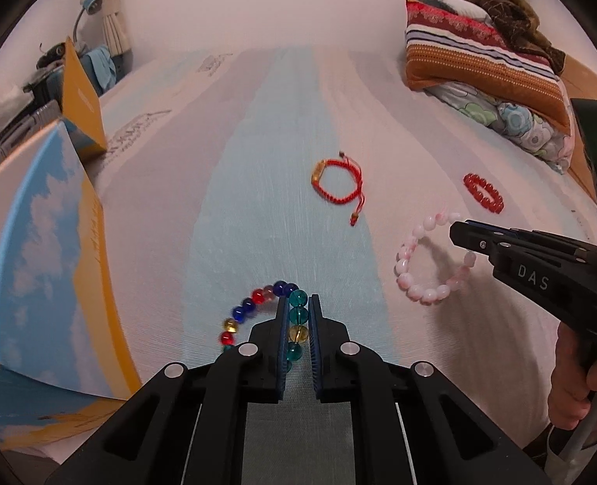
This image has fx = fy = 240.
Question: does the spot at pixel 142,83 sit closer to the lens than the spot at pixel 334,146 does
True or false?
Answer: false

Question: Can you tell if the spot at pixel 315,89 is closer to the camera than the spot at pixel 338,146? True or false?
Answer: false

Question: How far off is the spot at pixel 472,233 from the spot at pixel 333,331? In m, please. Round it. Leave out the unit.
Answer: 0.13

Question: Camera distance of the spot at pixel 472,233? In m, please. Round it. Leave out the unit.
Answer: 0.14

Question: Checking: how far is the spot at pixel 315,89 from the spot at pixel 271,286? In m, please. Round it. Leave out the unit.
Answer: 0.53

Question: Would the spot at pixel 271,286 be more than 0.3m from the camera in this shot? True or false?
Answer: false

Question: what is distance between the spot at pixel 334,146 and the spot at pixel 142,83
In m, please. Round it. Leave out the unit.
Answer: 0.82

Question: What depth does the camera see the spot at pixel 333,331 at? In m, please. Round it. Leave out the unit.
Answer: 0.09

